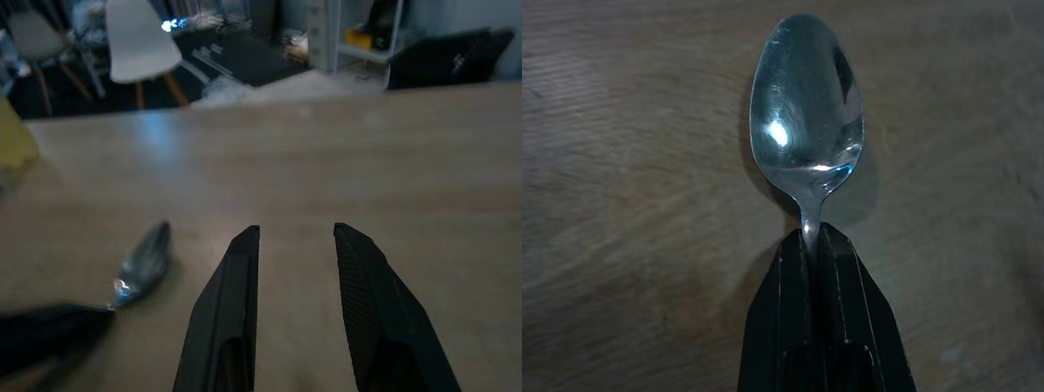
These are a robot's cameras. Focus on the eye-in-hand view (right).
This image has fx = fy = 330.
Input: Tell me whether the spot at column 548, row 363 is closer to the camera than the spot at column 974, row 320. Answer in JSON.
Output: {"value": true}
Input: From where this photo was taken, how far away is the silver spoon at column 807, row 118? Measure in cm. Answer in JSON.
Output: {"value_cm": 10.8}
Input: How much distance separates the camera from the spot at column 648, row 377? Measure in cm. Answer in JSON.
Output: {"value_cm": 8.6}
